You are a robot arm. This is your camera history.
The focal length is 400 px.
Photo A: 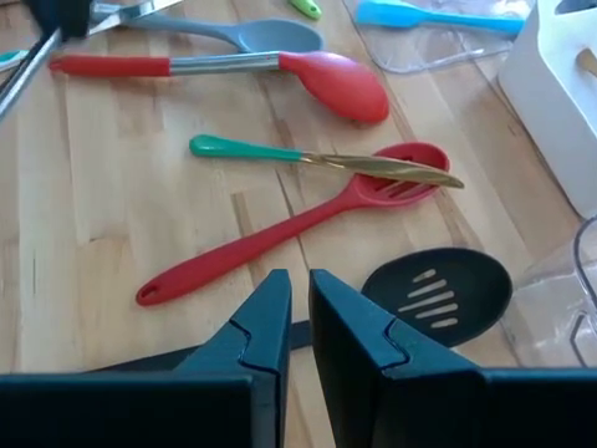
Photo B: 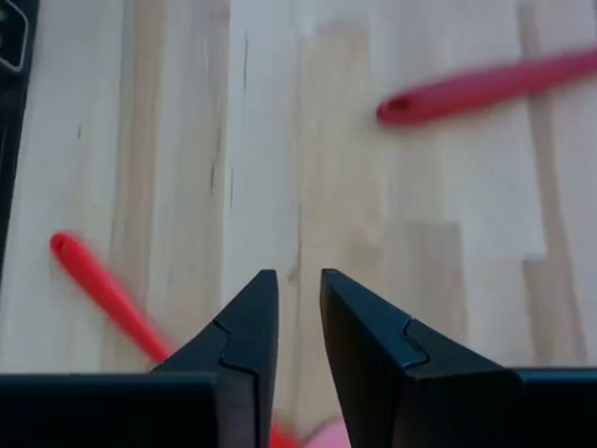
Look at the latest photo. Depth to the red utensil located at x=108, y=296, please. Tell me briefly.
Roughly 22.5 centimetres.

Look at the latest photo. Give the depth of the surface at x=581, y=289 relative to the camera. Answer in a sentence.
The depth is 22.1 centimetres.

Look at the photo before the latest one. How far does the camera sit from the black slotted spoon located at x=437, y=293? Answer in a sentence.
The depth is 30.8 centimetres.

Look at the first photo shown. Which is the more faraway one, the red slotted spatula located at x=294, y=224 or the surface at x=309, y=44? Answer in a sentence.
The surface at x=309, y=44 is farther.

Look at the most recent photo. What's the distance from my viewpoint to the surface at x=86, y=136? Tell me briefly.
25.1 centimetres, roughly.

